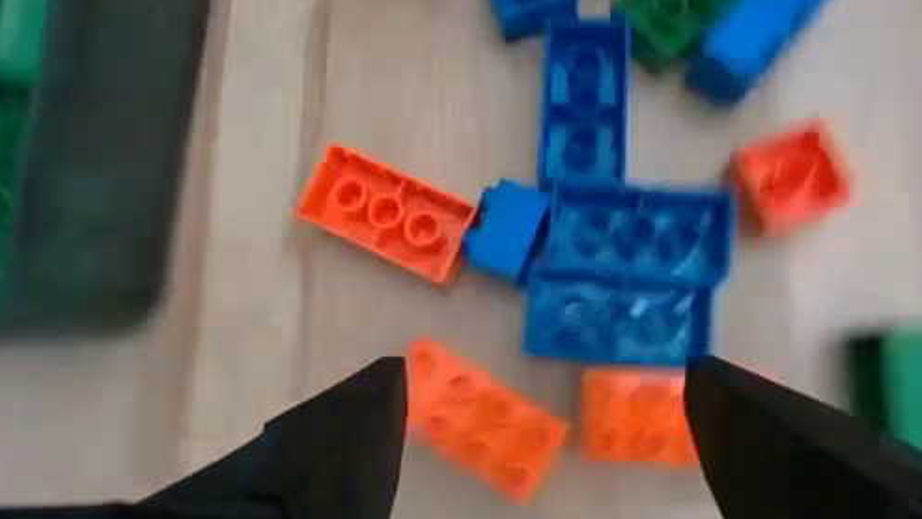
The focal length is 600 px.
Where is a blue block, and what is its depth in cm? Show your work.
Pixel: (588, 43)
Edge pixels: (544, 103), (628, 107)
Size in pixels = sqrt((628 - 544)^2 + (107 - 103)^2) = 84 px
Real size: about 3.1 cm
Depth = focal length * real size / size in pixels = 600 * 3.1 / 84 = 22.1 cm
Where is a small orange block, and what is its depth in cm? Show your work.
Pixel: (792, 178)
Edge pixels: (742, 199), (840, 159)
Size in pixels = sqrt((840 - 742)^2 + (199 - 159)^2) = 106 px
Real size: about 3.5 cm
Depth = focal length * real size / size in pixels = 600 * 3.5 / 106 = 19.8 cm
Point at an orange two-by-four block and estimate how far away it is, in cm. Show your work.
Pixel: (364, 200)
Edge pixels: (372, 250), (407, 176)
Size in pixels = sqrt((407 - 372)^2 + (250 - 176)^2) = 82 px
Real size: about 3.0 cm
Depth = focal length * real size / size in pixels = 600 * 3.0 / 82 = 22.0 cm
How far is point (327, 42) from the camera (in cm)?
26.3
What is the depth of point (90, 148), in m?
0.217
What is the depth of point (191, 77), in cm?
26.5
